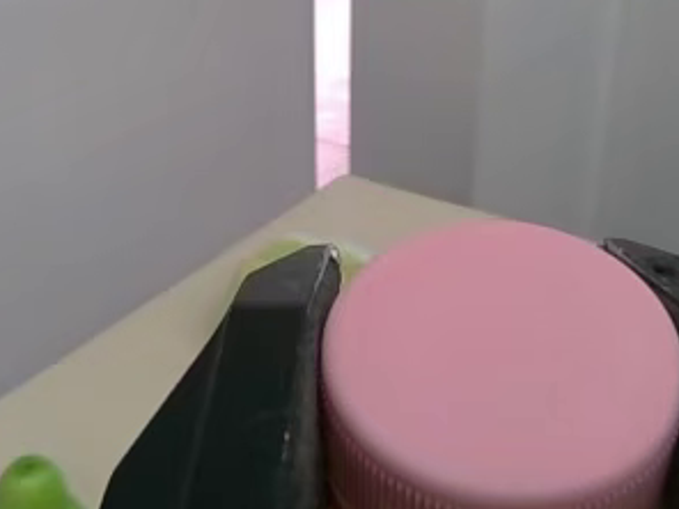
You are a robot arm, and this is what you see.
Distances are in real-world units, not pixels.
The direct distance between the point at column 407, row 381 and the point at column 416, row 271 works out to 13 mm.
From the lens, the point at column 416, row 271 is about 84 mm away.
The picture puts the point at column 629, row 372 at a depth of 73 mm.
The point at column 466, row 402 and the point at column 629, row 372 sit about 14 mm from each other.
